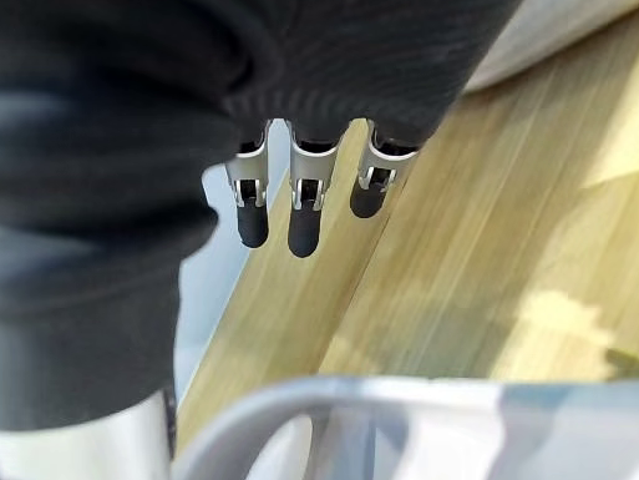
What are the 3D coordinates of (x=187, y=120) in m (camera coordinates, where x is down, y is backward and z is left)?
(-0.016, -0.048, 0.017)

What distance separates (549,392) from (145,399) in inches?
3.88

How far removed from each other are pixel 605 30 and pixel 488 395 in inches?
4.73

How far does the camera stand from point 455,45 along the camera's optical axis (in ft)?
0.214

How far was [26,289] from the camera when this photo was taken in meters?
0.040

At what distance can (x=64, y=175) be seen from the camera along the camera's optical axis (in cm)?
4.0

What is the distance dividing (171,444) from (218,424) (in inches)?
5.02

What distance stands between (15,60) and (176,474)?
0.181 metres

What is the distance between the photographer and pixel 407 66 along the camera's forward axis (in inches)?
2.69

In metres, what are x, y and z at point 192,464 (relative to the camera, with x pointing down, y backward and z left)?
(0.107, -0.168, 0.060)

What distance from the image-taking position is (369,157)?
0.135 m

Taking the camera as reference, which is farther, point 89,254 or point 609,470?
point 609,470

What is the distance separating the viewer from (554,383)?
0.103 m

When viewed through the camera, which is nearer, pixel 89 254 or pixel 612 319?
pixel 89 254

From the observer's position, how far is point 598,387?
0.093 meters

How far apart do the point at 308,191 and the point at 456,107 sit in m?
0.117

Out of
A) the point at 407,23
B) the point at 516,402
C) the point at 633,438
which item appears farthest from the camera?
the point at 516,402

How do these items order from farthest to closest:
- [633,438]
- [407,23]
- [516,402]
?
[516,402]
[633,438]
[407,23]

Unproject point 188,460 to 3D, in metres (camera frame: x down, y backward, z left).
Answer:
(0.105, -0.168, 0.062)

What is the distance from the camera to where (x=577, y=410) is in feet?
0.310

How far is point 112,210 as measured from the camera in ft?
0.149

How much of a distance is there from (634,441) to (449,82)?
8.4 centimetres

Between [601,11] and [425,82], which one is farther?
[601,11]
